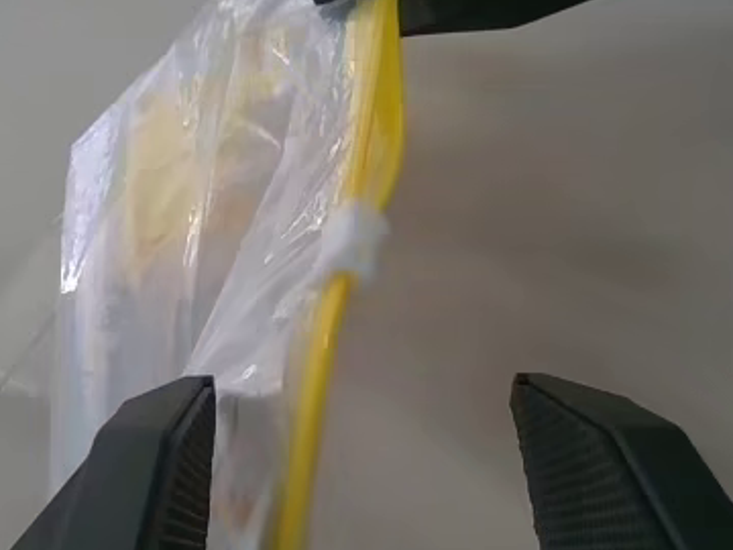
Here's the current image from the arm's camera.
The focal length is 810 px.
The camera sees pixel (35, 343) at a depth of 23.9 cm.
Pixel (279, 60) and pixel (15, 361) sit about 13.1 cm from each other.
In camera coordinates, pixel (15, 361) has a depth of 24.0 cm.
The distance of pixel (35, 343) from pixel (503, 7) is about 16.7 cm.
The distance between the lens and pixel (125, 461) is 7.2 cm.
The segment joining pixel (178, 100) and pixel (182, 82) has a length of 0.5 cm.
